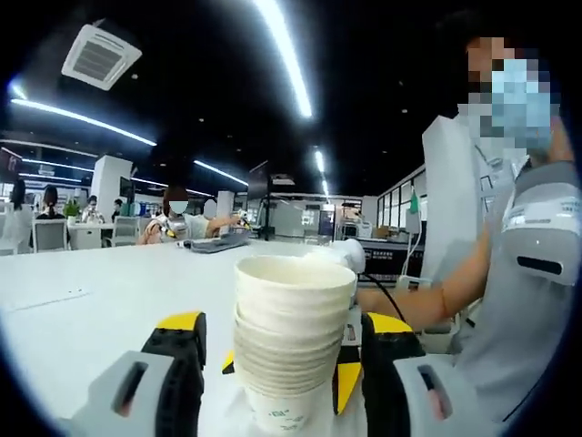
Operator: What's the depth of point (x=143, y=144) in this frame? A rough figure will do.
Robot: ~10 ft.
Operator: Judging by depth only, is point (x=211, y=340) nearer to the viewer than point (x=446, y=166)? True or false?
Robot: True.
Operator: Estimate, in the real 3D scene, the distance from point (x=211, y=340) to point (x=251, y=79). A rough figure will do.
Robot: ~9 ft.
